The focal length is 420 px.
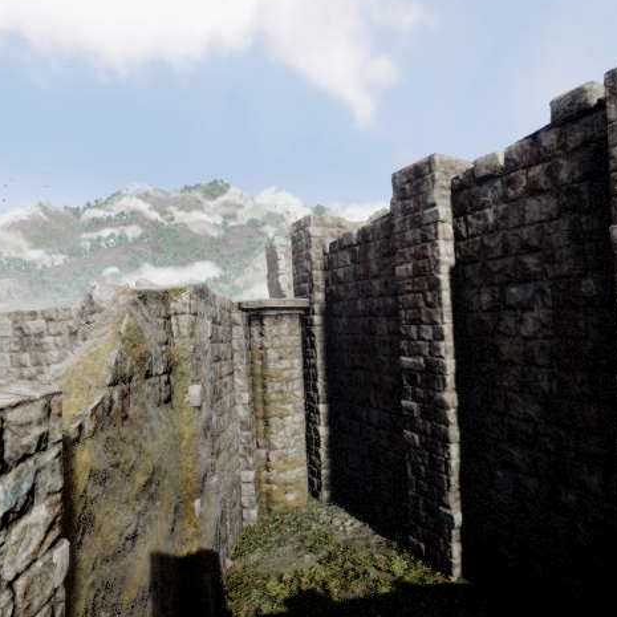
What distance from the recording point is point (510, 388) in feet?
24.6

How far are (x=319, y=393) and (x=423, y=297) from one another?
16.6 feet

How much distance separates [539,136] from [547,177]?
2.32ft

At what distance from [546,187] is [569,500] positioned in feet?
16.5

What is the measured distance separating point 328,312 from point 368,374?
2.56 meters

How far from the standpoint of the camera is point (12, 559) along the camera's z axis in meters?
2.50

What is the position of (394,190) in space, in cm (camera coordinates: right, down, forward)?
(189, -255, 958)

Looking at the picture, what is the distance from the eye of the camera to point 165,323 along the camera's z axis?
631 centimetres

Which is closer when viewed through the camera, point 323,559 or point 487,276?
point 487,276

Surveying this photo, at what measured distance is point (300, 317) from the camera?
13.2m

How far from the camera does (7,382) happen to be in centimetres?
296

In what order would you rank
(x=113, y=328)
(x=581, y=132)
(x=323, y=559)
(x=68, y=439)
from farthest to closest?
(x=323, y=559) → (x=581, y=132) → (x=113, y=328) → (x=68, y=439)

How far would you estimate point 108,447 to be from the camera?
433 cm

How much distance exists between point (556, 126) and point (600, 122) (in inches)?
25.3

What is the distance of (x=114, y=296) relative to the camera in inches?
199

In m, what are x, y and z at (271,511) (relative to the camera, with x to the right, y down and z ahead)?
(-1.09, 5.94, 11.91)

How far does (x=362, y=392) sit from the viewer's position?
442 inches

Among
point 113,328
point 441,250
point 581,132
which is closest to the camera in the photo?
point 113,328

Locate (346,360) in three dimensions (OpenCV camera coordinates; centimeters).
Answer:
(108, 149, 1188)

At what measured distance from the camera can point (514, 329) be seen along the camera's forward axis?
7.45 metres

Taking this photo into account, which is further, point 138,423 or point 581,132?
point 581,132

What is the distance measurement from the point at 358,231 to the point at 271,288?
13242 mm

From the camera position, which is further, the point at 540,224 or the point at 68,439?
the point at 540,224
